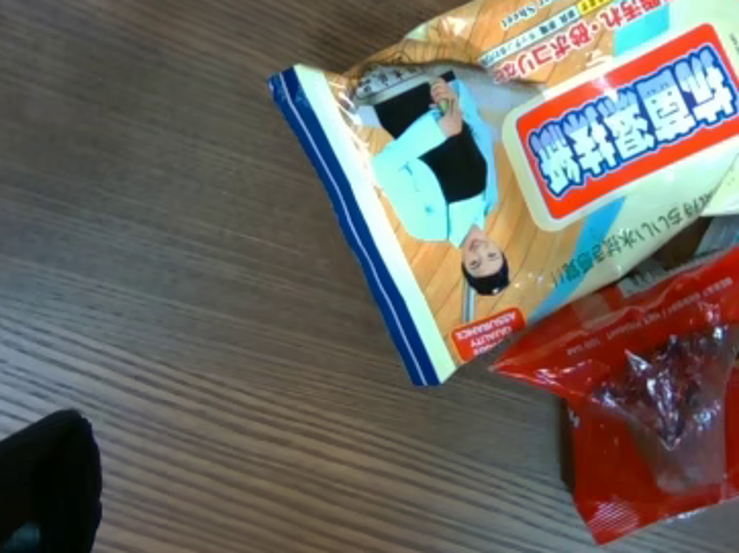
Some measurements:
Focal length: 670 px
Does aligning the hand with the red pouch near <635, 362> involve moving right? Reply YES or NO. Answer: YES
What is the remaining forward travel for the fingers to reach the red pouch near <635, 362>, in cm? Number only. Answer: 12.1
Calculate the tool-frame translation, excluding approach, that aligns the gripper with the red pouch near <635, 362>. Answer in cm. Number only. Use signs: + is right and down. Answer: 7.5, 8.2
